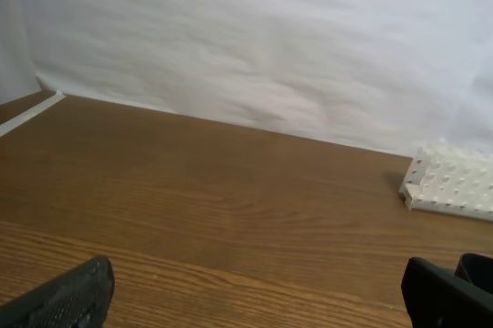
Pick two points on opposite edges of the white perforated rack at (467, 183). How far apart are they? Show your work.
Physical size ~ 9.8 cm
Edge pixels: (472, 217), (483, 153)
Apparent size = sqrt((483 - 472)**2 + (217 - 153)**2) = 65 px
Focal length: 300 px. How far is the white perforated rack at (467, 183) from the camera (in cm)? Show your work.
Depth = focal length * physical size / apparent size = 300 * 9.8 / 65 = 45.2 cm
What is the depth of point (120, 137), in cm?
52.3
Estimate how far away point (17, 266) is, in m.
0.280
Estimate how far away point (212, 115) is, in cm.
63.3
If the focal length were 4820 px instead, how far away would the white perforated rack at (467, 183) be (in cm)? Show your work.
Depth = focal length * physical size / apparent size = 4820 * 9.8 / 65 = 726.7 cm
